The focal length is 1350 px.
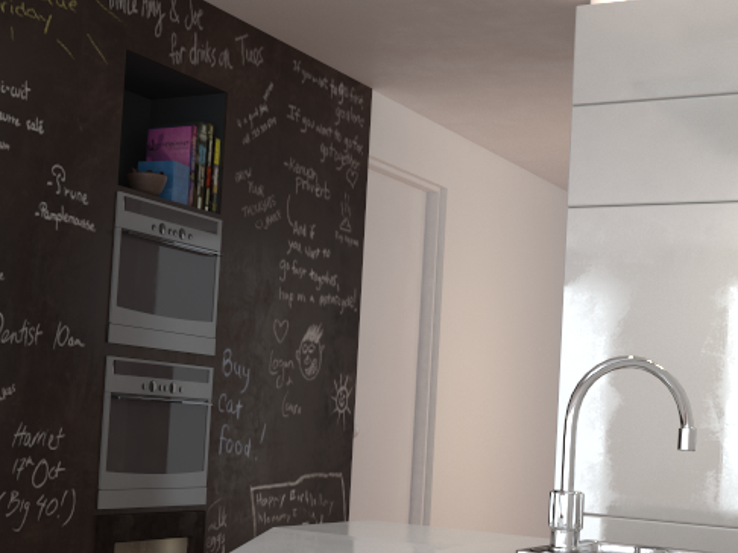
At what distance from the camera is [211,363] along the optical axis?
4525mm

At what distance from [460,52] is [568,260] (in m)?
1.20

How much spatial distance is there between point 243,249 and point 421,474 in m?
1.89

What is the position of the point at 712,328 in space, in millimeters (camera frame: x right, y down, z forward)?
(965, 152, 3943)

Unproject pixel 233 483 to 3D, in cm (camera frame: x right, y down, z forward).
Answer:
(-47, 72, 464)

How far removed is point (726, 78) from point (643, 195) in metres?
0.40

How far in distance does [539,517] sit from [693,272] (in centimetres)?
370

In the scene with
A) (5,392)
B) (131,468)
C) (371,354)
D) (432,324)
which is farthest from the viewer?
(432,324)

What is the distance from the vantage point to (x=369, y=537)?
110 inches

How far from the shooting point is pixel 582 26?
423 cm

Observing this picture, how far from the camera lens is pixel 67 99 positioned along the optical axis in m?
3.85

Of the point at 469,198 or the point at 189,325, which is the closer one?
the point at 189,325

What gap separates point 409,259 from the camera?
6161mm

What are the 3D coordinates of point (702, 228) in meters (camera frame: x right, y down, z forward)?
(0.94, -0.13, 3.99)

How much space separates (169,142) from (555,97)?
6.06 feet

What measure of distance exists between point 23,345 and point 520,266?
12.8 ft

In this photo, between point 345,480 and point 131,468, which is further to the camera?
point 345,480

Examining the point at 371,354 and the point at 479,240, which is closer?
the point at 371,354

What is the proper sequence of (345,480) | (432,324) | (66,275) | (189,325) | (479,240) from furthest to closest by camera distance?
(479,240) → (432,324) → (345,480) → (189,325) → (66,275)

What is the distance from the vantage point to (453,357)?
638 cm

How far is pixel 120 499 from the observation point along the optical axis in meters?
4.05

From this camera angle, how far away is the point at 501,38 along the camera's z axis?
485 centimetres

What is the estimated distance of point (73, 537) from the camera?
3858 mm
